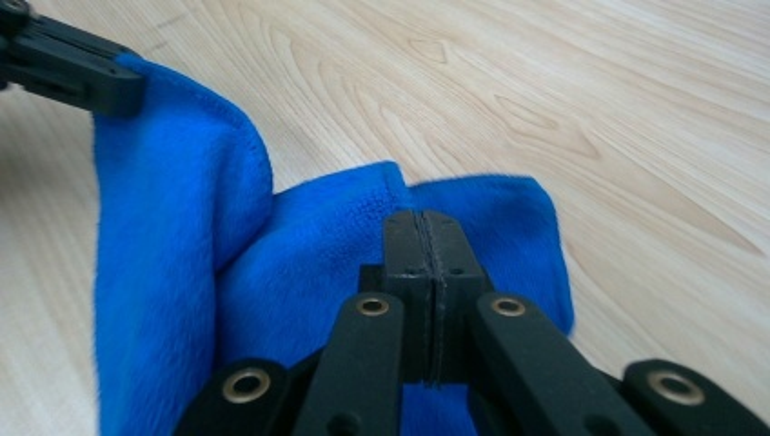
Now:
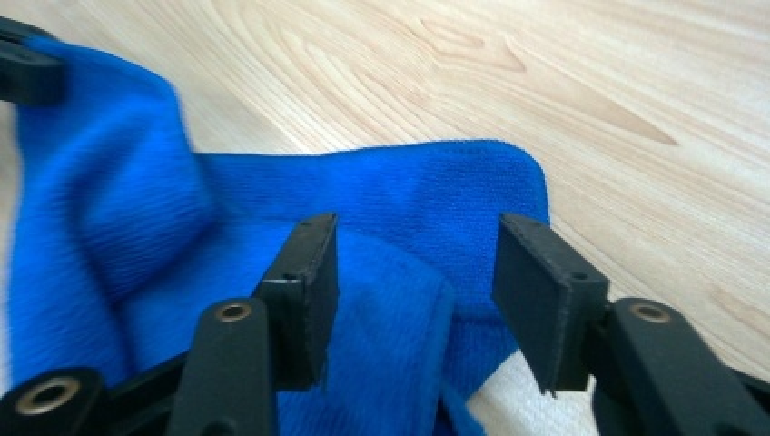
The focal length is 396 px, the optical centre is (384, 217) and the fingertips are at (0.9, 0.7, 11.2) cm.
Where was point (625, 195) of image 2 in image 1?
[705, 303]
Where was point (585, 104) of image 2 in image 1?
[663, 200]
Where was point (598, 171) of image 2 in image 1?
[676, 274]
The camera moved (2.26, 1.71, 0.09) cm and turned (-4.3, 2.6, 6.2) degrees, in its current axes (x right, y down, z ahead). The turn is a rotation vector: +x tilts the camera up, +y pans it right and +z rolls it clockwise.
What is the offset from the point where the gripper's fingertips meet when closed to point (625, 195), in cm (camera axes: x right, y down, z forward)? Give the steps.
In image 1: (705, 303)
Lens distortion: small
Corrected for the turn = (705, 303) rotated by (4.3, -2.6, -6.2) degrees = (679, 237)
Parallax in x = 679 - 625 = 54 px
Pixels from centre = 679 - 384 = 295 px
Depth = (focal length * move right - pixels from centre * move ahead) / parallax = (396 * 2.26 - 295 * 0.09) / 54 = (894.96 - 26.55) / 54 = 868.41 / 54 = 16.1 cm
Right of the camera = (x - centre x) * depth / focal length = (625 - 384) * 16.1 / 396 = 9.8 cm
Down from the camera = (y - centre y) * depth / focal length = (195 - 217) * 16.1 / 396 = -0.9 cm
From the fingertips = (right, down, depth) - fingertips = (9.8, -0.9, 16.1) - (0.9, 0.7, 11.2) = (8.9, -1.6, 4.9) cm
Is that point where the fingertips would close? no
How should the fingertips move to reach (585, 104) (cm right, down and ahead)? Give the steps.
In image 1: (663, 200)
Lens distortion: small
Corrected for the turn = (663, 200) rotated by (4.3, -2.6, -6.2) degrees = (634, 143)
Parallax in x = 634 - 585 = 49 px
Pixels from centre = 634 - 384 = 250 px
Depth = (focal length * move right - pixels from centre * move ahead) / parallax = (396 * 2.26 - 250 * 0.09) / 49 = (894.96 - 22.5) / 49 = 872.46 / 49 = 17.8 cm
Right of the camera = (x - centre x) * depth / focal length = (585 - 384) * 17.8 / 396 = 9.0 cm
Down from the camera = (y - centre y) * depth / focal length = (104 - 217) * 17.8 / 396 = -5.1 cm
From the fingertips = (right, down, depth) - fingertips = (9.0, -5.1, 17.8) - (0.9, 0.7, 11.2) = (8.1, -5.8, 6.6) cm
Is that point where the fingertips would close? no
